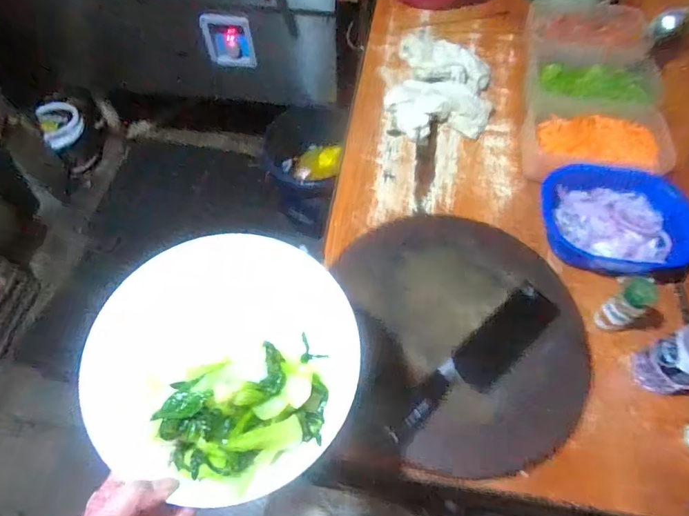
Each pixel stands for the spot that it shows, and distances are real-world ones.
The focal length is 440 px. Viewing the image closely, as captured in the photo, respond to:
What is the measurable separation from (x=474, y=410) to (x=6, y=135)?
1663 mm

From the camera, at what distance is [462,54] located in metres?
0.910

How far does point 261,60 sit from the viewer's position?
151.8 cm

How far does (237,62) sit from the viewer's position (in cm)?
133.9

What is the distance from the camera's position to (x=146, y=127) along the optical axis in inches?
71.47

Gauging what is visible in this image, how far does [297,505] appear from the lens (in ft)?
3.985

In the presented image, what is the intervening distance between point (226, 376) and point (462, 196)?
544 millimetres

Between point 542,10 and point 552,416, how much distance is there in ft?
2.696

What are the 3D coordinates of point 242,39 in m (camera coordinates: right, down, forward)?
(-0.291, -0.625, 1.269)

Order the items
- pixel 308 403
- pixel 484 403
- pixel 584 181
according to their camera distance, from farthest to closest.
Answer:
1. pixel 584 181
2. pixel 484 403
3. pixel 308 403

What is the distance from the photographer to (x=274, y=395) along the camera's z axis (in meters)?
0.395

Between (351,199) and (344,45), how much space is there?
71.7 centimetres

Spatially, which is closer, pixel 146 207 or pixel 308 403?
pixel 308 403

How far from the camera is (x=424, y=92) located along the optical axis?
83.8 centimetres

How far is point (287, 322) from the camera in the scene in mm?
454

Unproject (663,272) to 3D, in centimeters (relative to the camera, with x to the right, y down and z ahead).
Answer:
(48.4, 2.1, 67.5)

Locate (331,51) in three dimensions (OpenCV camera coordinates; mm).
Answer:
(-39, -600, 1287)

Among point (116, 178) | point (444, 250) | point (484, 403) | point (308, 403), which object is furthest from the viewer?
point (116, 178)

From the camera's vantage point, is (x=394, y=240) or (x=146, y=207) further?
(x=146, y=207)

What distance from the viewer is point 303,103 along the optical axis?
1514 millimetres

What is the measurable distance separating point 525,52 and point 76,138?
162.5cm

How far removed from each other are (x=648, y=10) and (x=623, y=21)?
46 millimetres

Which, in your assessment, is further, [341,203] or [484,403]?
[341,203]
